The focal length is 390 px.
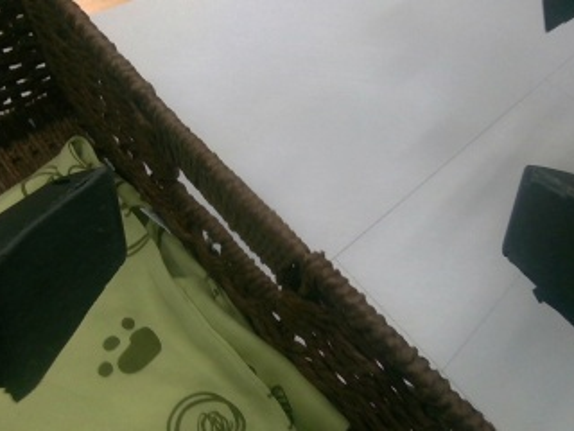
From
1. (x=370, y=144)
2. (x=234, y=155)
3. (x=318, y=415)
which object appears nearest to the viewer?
(x=318, y=415)

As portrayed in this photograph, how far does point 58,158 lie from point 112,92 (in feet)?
0.208

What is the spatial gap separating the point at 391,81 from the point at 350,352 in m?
0.278

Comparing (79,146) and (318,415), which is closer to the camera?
(318,415)

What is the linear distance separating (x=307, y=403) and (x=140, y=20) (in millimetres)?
335

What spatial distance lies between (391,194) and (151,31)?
246mm

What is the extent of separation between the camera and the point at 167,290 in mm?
196

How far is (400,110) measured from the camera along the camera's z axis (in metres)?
0.330

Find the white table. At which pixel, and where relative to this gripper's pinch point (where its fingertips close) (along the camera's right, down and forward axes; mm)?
(373, 115), offset (67, -78, 215)

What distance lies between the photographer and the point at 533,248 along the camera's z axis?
0.263 ft

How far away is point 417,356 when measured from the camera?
11.3 centimetres

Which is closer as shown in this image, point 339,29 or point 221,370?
point 221,370

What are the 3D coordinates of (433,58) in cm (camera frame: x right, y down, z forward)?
(14.0, -15.0, 37.0)

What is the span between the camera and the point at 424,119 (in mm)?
328

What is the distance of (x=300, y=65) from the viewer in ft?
1.115

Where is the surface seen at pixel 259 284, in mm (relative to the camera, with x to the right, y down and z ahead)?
(-12, 31, 172)

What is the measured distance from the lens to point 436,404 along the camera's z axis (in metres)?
0.109

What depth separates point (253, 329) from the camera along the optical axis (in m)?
0.188

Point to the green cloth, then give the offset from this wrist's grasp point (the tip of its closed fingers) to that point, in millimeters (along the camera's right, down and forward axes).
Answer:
(167, 358), offset (-61, 72, 75)
